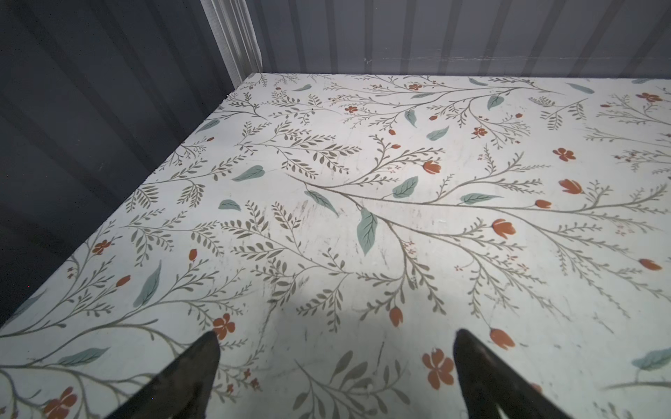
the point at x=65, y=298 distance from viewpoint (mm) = 170
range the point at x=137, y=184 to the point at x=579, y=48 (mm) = 570
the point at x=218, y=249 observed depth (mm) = 183
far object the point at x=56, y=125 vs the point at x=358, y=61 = point at x=358, y=61
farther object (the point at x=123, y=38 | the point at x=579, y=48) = point at x=579, y=48
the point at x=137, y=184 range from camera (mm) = 275
